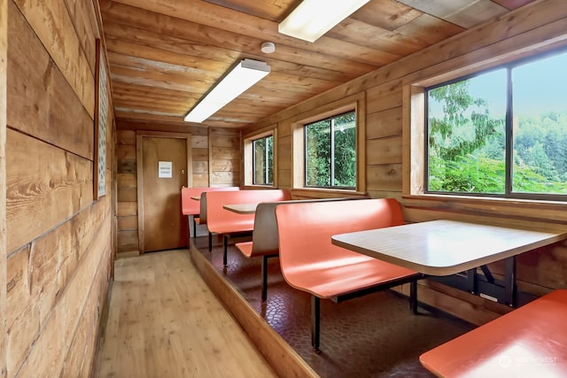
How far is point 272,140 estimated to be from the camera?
459cm

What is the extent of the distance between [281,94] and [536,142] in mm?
2331

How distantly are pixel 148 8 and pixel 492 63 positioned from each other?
2.11 m

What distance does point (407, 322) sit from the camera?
190 cm

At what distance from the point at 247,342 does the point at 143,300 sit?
1365 millimetres

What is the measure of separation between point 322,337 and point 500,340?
96 centimetres

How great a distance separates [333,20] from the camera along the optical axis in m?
1.64

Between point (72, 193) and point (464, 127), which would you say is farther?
point (464, 127)

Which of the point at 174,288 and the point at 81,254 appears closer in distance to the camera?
the point at 81,254

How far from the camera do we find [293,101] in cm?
359

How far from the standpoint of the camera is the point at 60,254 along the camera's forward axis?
85 cm

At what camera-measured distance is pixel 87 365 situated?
1418mm

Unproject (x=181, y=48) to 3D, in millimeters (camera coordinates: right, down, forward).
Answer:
(-729, -1003, 2072)

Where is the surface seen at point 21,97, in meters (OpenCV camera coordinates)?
(-0.49, -0.17, 0.54)

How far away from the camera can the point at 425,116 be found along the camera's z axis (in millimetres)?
2316

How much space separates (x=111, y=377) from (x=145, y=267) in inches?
92.3

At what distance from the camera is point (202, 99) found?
10.7ft

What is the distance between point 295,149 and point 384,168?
1.47 m

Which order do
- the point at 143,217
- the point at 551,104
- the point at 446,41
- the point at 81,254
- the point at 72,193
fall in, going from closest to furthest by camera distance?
the point at 72,193 < the point at 81,254 < the point at 551,104 < the point at 446,41 < the point at 143,217

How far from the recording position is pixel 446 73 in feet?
6.68

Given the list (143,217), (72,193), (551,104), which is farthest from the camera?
(143,217)

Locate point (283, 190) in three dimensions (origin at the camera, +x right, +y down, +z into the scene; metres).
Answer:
(0.01, 0.02, 3.77)

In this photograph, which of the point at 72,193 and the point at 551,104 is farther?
the point at 551,104
